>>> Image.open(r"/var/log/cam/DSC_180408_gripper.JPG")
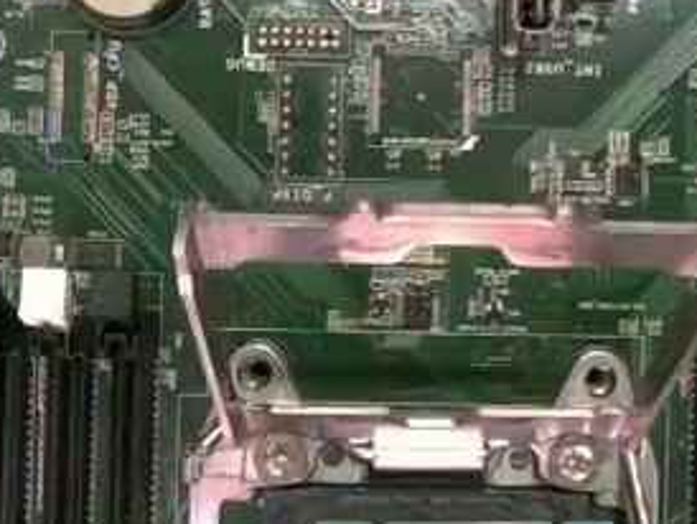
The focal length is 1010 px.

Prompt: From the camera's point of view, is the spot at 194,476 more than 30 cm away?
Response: no

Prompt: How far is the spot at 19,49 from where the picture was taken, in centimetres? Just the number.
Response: 16.7

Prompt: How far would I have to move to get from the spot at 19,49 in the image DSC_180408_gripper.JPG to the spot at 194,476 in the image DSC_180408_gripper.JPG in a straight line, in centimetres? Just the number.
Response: 7.5

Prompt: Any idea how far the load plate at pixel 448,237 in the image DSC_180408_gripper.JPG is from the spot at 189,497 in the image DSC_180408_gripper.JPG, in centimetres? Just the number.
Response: 5.9

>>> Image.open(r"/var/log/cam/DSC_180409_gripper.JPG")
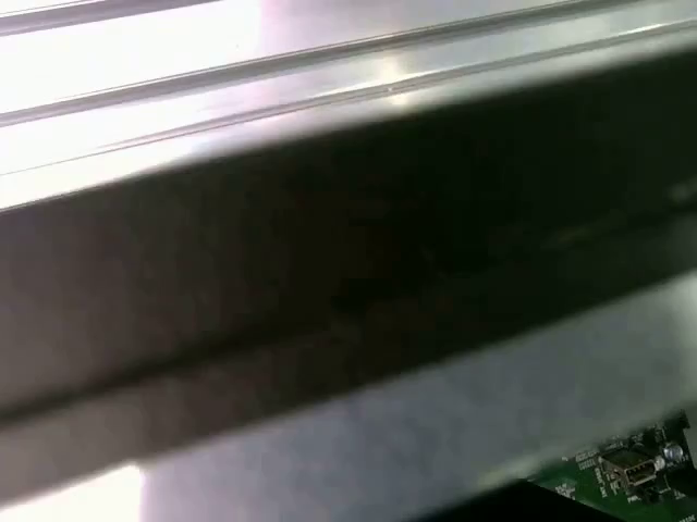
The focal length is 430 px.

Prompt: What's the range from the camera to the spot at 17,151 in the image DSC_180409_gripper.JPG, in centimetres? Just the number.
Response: 17.1

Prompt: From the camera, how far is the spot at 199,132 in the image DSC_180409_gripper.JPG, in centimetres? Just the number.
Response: 17.7

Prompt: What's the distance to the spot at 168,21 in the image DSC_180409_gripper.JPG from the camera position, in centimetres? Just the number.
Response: 18.5

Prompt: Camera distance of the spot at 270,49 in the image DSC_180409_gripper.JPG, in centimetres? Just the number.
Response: 19.0

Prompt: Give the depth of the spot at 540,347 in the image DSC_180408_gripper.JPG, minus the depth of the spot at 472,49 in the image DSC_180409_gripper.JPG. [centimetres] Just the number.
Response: -3.5

